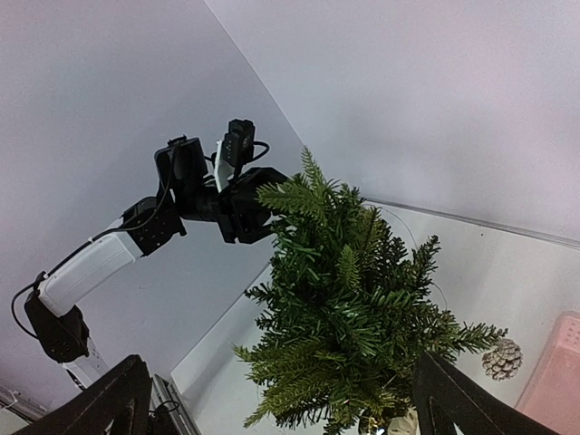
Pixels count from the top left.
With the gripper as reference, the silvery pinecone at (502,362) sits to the right.
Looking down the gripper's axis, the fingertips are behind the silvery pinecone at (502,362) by 7.5 centimeters.
